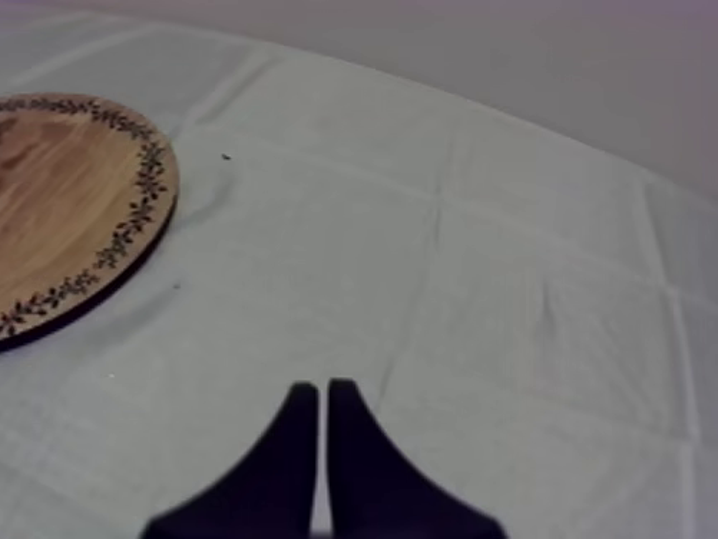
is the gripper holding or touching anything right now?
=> it doesn't look like it's holding anything, there's nothing between its fingers but the white cloth behind them.
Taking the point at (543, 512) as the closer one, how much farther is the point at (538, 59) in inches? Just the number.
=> 10.7
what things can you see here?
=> a round wooden board with a dark leafy border, a creased white cloth, and the dark gripper fingers.
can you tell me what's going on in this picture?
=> a dark two-fingered gripper is over a creased white cloth, with part of a round wooden board with a leafy border at the left edge.
